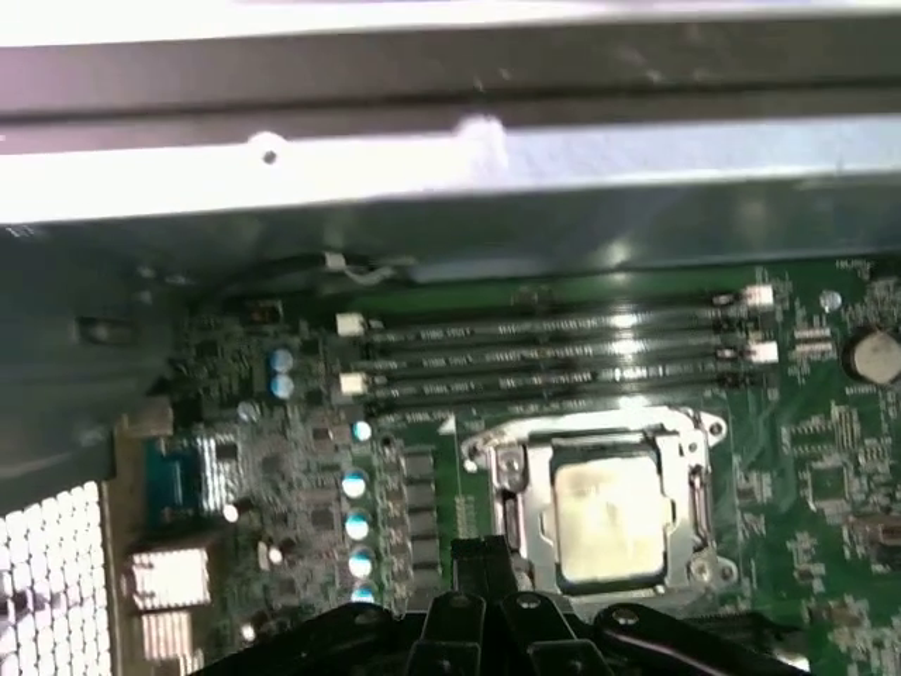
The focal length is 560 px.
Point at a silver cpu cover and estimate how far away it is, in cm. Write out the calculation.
Pixel: (601, 492)
Edge pixels: (494, 521), (710, 501)
Span in the image = √((710 - 494)² + (521 - 501)²) = 217 px
Physical span ≈ 8.2 cm
Distance = focal length × physical span / span in the image = 560 × 8.2 / 217 = 21.2 cm
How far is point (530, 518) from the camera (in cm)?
20.5
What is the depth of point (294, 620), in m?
0.203
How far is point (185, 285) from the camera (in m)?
0.156
